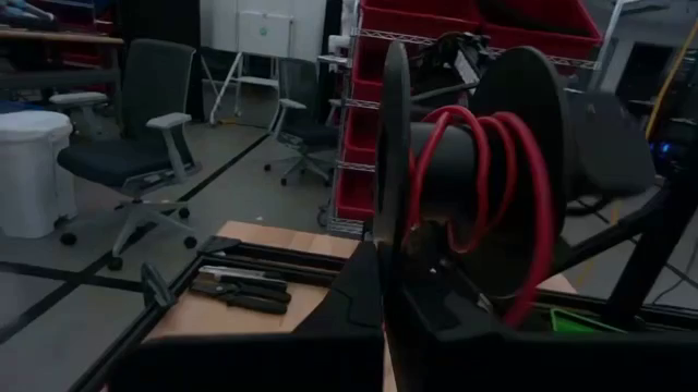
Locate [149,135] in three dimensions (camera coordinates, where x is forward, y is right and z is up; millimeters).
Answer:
(1854, -1065, 336)

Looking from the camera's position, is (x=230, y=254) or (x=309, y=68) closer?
(x=230, y=254)

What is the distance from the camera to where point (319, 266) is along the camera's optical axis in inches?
26.00

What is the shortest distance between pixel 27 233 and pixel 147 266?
194.6 centimetres

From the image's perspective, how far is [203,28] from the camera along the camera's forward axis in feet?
14.472

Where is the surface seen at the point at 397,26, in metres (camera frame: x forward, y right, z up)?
(1.701, 0.224, 0.836)

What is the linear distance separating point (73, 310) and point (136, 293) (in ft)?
0.767

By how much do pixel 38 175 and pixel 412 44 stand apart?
6.586ft

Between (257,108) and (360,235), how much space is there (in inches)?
138.64

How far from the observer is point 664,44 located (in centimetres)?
480.7

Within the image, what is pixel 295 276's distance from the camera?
2.033 ft

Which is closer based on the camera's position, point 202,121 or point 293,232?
point 293,232

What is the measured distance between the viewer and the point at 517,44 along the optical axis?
161.8 centimetres

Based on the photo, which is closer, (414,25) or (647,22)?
(414,25)

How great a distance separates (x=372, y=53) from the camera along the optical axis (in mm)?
1753

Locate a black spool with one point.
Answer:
(446,180)

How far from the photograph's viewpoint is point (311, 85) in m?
3.282

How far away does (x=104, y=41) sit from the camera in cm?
310.1
